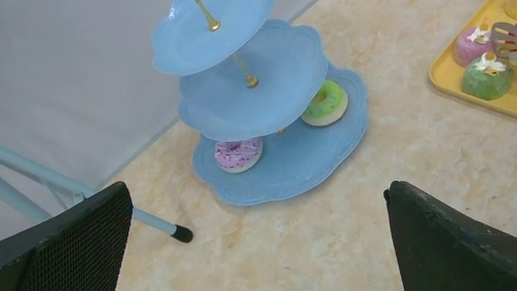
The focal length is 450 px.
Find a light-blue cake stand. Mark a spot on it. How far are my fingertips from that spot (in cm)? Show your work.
Where the fingertips would meet: at (259, 192), depth ≈ 14.9 cm
Light-blue cake stand: at (234, 113), depth ≈ 54.3 cm
Forward = object depth − fingertip depth = 54.3 − 14.9 = 39.4 cm
Right of the fingertips ≈ -3.0 cm
Down from the fingertips ≈ -4.5 cm
Straight-line distance = √(forward² + right² + down²) = √(39.4² + (-3.0)² + (-4.5)²) = 39.8 cm
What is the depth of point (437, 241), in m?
0.108
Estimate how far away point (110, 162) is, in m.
0.751
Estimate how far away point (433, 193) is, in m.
0.494
